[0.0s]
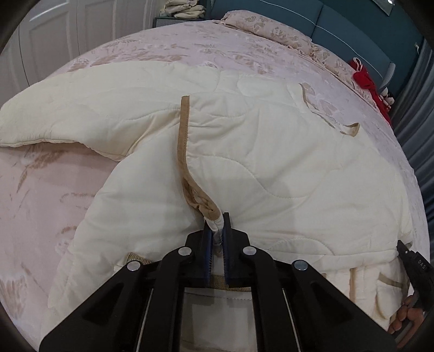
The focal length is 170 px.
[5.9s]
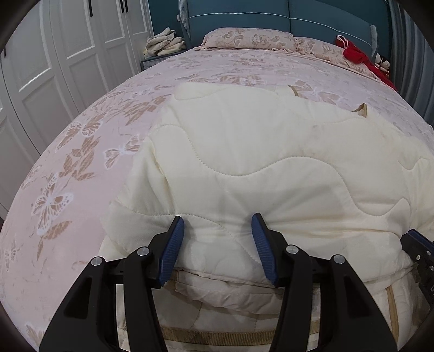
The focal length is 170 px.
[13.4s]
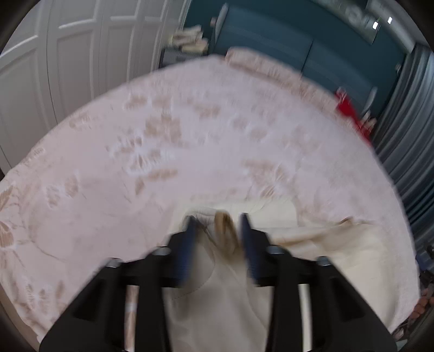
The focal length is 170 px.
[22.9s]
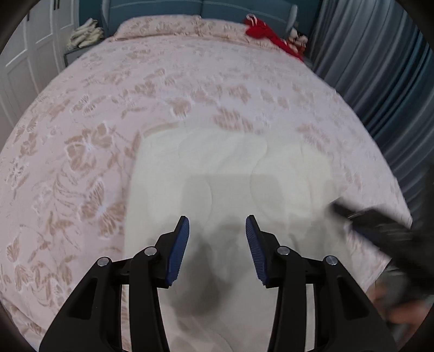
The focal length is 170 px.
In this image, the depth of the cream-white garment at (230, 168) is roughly thirty-one centimetres.
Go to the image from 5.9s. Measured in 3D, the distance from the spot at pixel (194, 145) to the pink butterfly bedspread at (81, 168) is nineteen centimetres.
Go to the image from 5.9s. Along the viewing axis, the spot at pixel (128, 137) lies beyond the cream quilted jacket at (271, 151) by eleven centimetres.
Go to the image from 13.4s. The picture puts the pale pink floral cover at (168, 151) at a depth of thirty-one centimetres.
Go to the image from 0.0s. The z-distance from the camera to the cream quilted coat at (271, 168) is fourteen centimetres.
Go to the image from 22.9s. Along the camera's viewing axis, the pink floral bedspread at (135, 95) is forty centimetres out.
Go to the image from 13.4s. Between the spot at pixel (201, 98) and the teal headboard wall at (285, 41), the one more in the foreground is the spot at pixel (201, 98).
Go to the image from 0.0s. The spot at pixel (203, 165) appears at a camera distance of thirteen centimetres.
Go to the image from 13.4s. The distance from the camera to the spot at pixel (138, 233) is nineteen centimetres.
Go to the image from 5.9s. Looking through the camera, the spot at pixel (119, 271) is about six centimetres away.
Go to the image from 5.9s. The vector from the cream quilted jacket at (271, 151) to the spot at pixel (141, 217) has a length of eleven centimetres.
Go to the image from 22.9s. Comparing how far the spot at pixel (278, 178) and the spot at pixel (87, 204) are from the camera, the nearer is the spot at pixel (87, 204).
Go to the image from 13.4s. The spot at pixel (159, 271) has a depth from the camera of six centimetres.
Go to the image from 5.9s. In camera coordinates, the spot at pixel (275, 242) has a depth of eight centimetres.
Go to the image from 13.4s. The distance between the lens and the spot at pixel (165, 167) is twenty-eight centimetres.
